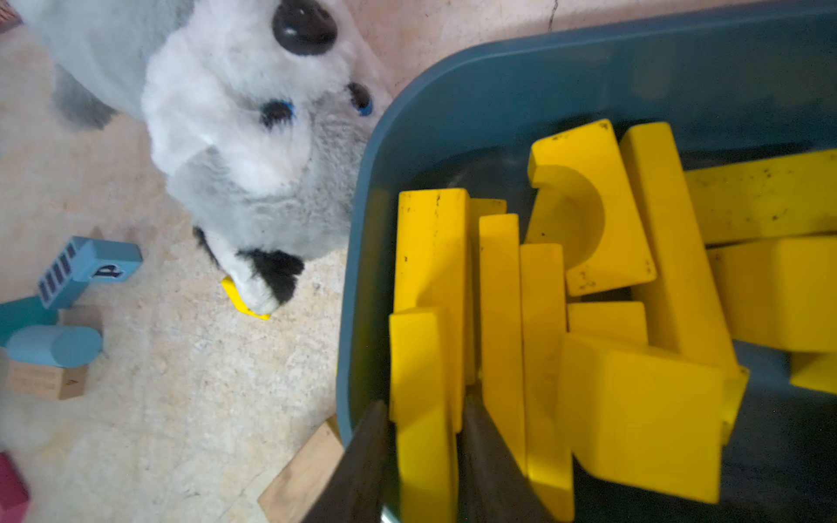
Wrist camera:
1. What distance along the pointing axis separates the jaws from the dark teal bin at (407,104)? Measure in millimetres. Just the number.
63
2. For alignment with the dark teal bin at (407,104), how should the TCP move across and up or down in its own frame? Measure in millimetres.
left by 6, up by 87
